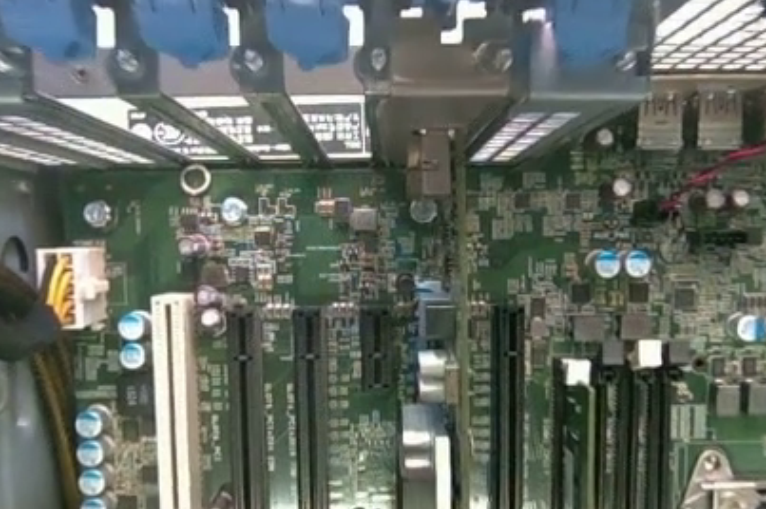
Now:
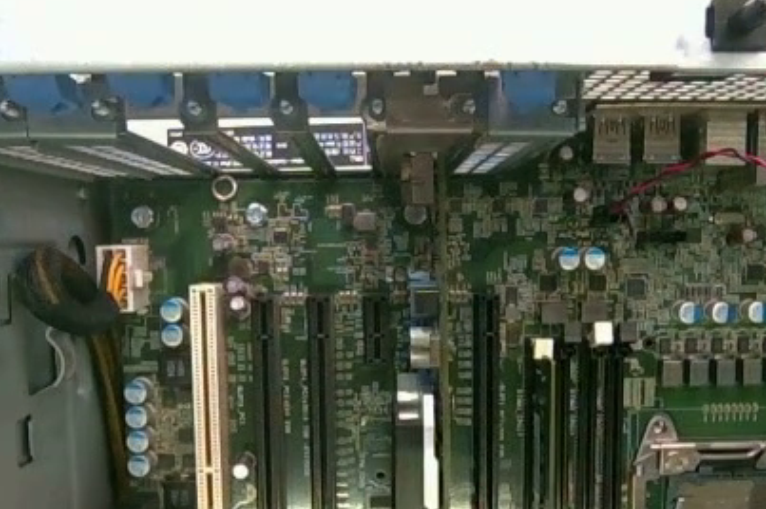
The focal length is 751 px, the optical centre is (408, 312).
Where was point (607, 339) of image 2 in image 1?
[654, 360]
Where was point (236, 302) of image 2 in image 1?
[209, 316]
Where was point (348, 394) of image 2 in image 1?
[344, 424]
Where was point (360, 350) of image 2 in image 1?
[357, 373]
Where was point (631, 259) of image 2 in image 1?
[680, 264]
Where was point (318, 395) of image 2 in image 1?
[307, 426]
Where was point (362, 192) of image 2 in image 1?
[359, 185]
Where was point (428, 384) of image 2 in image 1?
[442, 420]
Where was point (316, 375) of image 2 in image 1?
[305, 402]
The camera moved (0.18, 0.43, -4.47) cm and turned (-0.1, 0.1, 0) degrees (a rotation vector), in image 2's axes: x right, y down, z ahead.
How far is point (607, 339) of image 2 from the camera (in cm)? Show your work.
Match in image 1: (654, 360)
Lens distortion: small
Without the rotation = (654, 360) rotated by (0.1, -0.1, 0) degrees = (653, 359)
Parallax in x = 653 - 607 = 46 px
Pixels from centre = 653 - 408 = 245 px
Depth = (focal length · move right - pixels from centre · move ahead) / parallax = (751 · 0.18 - 245 · (-4.47)) / 46 = (135.18 - (-1095.15)) / 46 = 1230.33 / 46 = 26.7 cm
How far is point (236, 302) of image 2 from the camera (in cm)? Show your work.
Match in image 1: (209, 316)
Lens distortion: small
Without the rotation = (209, 316) rotated by (0.1, -0.1, 0) degrees = (208, 315)
Parallax in x = 208 - 236 = -28 px
Pixels from centre = 208 - 408 = -200 px
Depth = (focal length · move right - pixels from centre · move ahead) / parallax = (751 · 0.18 - (-200) · (-4.47)) / (-28) = (135.18 - 894) / (-28) = -758.82 / (-28) = 27.1 cm
